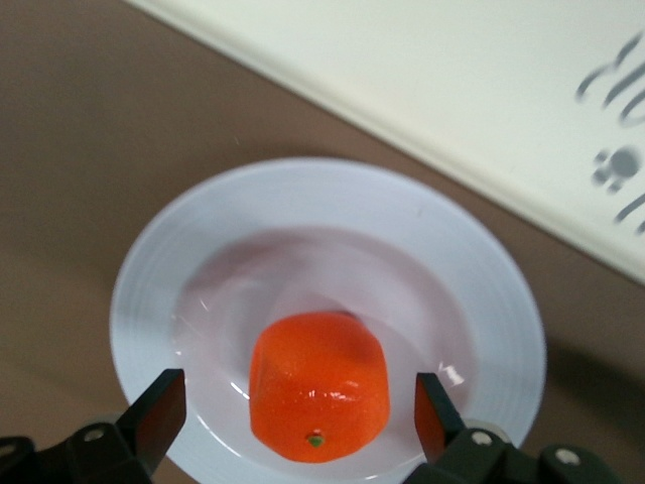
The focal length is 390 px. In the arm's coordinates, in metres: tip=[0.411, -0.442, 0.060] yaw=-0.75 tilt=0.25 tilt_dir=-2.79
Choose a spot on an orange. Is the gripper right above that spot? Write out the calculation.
Orange: pixel (320, 378)
Going straight down, the gripper lands at: (301, 394)
Gap right in the image ≈ 0.008 m
Gap up in the image ≈ 0.005 m
Image right, in the arm's axes = (cos(yaw), sin(yaw)) = (cos(-0.75), sin(-0.75)) = (0.732, -0.682)
Image up, in the arm's axes = (-sin(yaw), cos(yaw)) = (0.682, 0.732)
Move = gap right × image right + gap up × image up = 0.008 × (0.732, -0.682) + 0.005 × (0.682, 0.732) = (0.009, -0.002) m
New position = tip + move = (0.411, -0.442) + (0.009, -0.002) = (0.420, -0.444) m
Length of the move = √(0.009² + (-0.002)²) = 0.009 m
Lined up (within 0.02 m)? 0.009 < 0.02, so yes
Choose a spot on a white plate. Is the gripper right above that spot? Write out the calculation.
White plate: pixel (454, 253)
Going straight down, the gripper lands at: (301, 394)
Gap right in the image ≈ 0.065 m
Gap up in the image ≈ 0.050 m
Image right, in the arm's axes = (cos(yaw), sin(yaw)) = (cos(-0.75), sin(-0.75)) = (0.732, -0.682)
Image up, in the arm's axes = (-sin(yaw), cos(yaw)) = (0.682, 0.732)
Move = gap right × image right + gap up × image up = 0.065 × (0.732, -0.682) + 0.050 × (0.682, 0.732) = (0.082, -0.008) m
New position = tip + move = (0.411, -0.442) + (0.082, -0.008) = (0.493, -0.450) m
Length of the move = √(0.082² + (-0.008)²) = 0.082 m
Lined up (within 0.02 m)? 0.082 ≥ 0.02, so no
